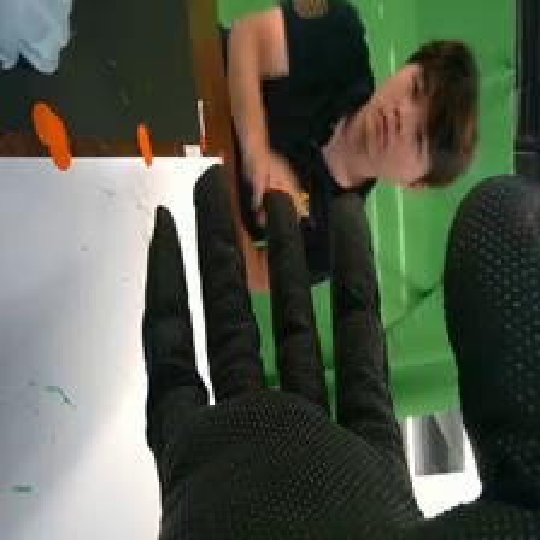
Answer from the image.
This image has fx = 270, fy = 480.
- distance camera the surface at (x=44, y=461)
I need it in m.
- 0.134 m
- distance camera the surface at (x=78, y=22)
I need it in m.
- 0.168 m
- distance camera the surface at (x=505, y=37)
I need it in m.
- 1.190 m
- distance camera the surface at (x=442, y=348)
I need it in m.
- 1.313 m
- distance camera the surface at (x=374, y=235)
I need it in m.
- 1.329 m
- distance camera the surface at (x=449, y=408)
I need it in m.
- 1.329 m
